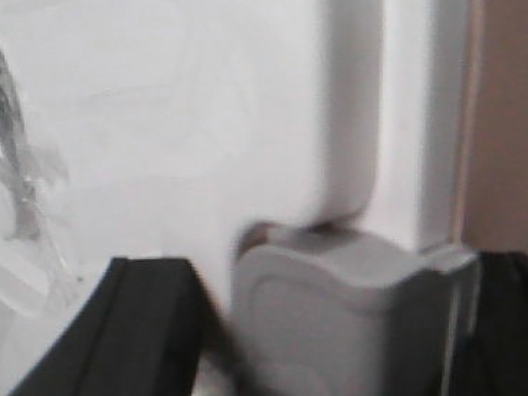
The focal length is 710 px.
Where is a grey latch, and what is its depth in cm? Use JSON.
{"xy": [348, 320], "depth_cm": 8.2}
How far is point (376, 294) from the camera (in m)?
0.08
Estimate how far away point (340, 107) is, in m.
0.08
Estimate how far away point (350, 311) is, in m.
0.08
